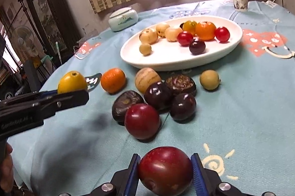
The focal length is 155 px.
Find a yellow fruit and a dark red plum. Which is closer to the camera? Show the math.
Yellow fruit: at (72, 82), depth ≈ 14.6 cm
Dark red plum: at (165, 175), depth ≈ 9.9 cm
Depths: 9.9 < 14.6
Answer: dark red plum
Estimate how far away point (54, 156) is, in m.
0.190
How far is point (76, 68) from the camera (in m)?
0.406
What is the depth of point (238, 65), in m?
0.221
